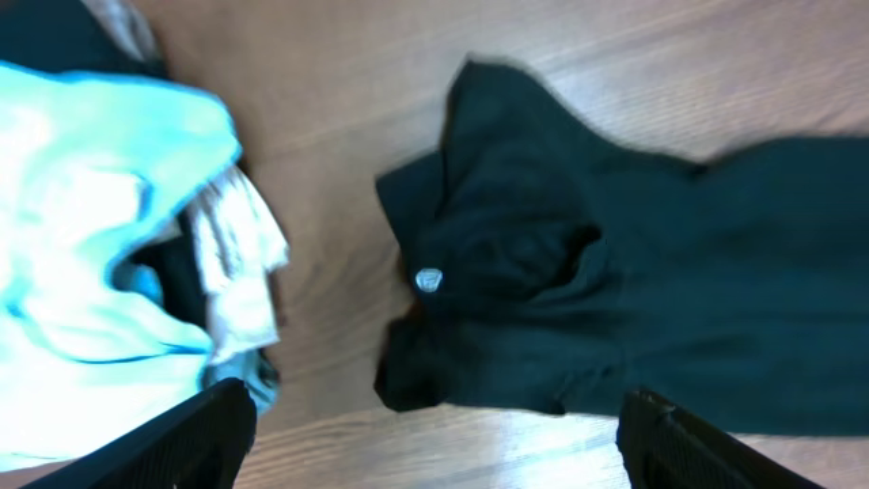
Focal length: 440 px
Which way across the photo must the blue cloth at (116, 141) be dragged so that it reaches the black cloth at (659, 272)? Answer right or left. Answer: right
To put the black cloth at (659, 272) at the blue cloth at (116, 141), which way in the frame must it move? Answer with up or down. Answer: up
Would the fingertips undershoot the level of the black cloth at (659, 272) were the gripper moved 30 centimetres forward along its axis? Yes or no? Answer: no
